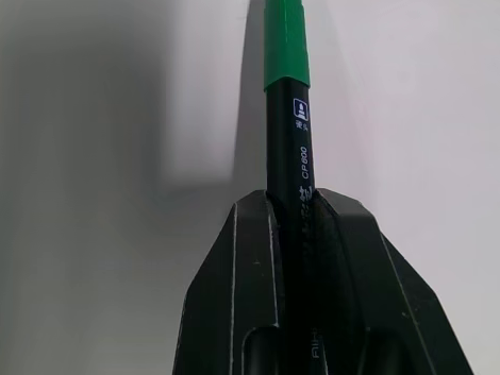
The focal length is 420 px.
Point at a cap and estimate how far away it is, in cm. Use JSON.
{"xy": [285, 35], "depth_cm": 10.7}
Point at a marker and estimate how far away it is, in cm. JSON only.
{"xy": [296, 185], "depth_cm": 9.1}
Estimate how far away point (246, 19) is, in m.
0.128
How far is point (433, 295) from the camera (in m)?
0.062
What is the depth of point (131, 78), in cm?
11.8
